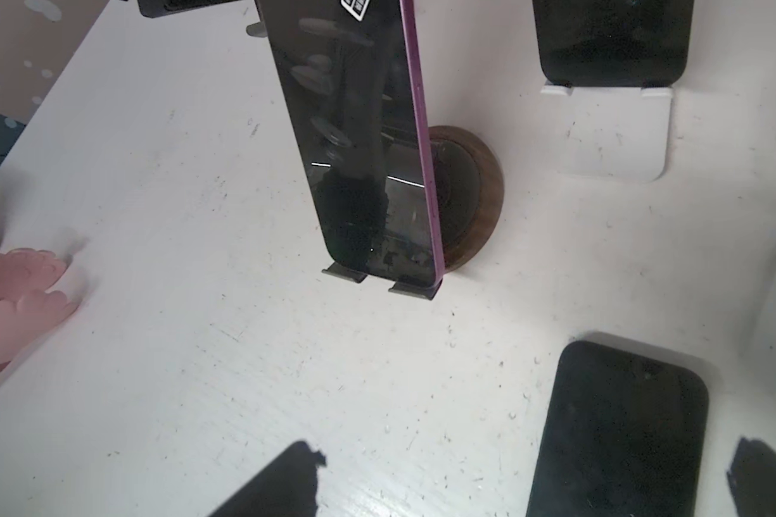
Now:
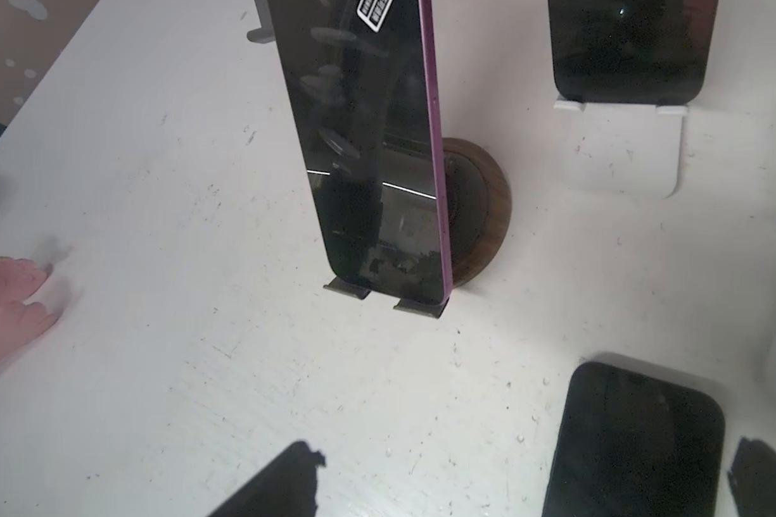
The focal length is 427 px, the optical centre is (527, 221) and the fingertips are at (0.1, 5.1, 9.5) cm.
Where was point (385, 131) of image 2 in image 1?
[382, 123]
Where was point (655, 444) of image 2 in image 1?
[641, 418]
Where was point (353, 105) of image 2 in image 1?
[343, 94]
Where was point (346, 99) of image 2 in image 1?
[335, 88]
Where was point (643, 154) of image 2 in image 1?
[632, 137]
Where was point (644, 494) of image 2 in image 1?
[629, 466]
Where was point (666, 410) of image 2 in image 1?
[652, 386]
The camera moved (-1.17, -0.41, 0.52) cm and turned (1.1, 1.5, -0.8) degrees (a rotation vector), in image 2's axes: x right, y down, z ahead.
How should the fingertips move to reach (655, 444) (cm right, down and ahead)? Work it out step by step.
Match in image 1: (641, 418)
Lens distortion: small
Corrected for the turn = (641, 418) rotated by (-1.1, -1.5, 0.8) degrees = (627, 428)
Disparity in x = 627 − 655 = -28 px
Pixels from centre = 627 − 527 = 100 px
Depth = (focal length × move right − pixels from centre × move ahead) / disparity = (427 × (-1.17) − 100 × 0.52) / (-28) = (-499.59 − 52) / (-28) = -551.59 / (-28) = 19.7 cm
Right of the camera ≈ 5.9 cm
Down from the camera ≈ 9.6 cm
From the fingertips = (right, down, depth) − fingertips = (5.9, 9.6, 19.7) − (0.1, 5.1, 9.5) = (5.8, 4.5, 10.2) cm
Between the fingers? no
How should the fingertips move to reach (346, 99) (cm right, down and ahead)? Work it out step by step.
Match in image 1: (335, 88)
Lens distortion: small
Corrected for the turn = (335, 88) rotated by (-1.1, -1.5, 0.8) degrees = (324, 93)
Disparity in x = 324 − 346 = -22 px
Pixels from centre = 324 − 527 = -203 px
Depth = (focal length × move right − pixels from centre × move ahead) / disparity = (427 × (-1.17) − (-203) × 0.52) / (-22) = (-499.59 − (-105.56)) / (-22) = -394.03 / (-22) = 17.9 cm
Right of the camera ≈ -7.6 cm
Down from the camera ≈ -4.8 cm
From the fingertips = (right, down, depth) − fingertips = (-7.6, -4.8, 17.9) − (0.1, 5.1, 9.5) = (-7.7, -9.9, 8.4) cm
Between the fingers? no
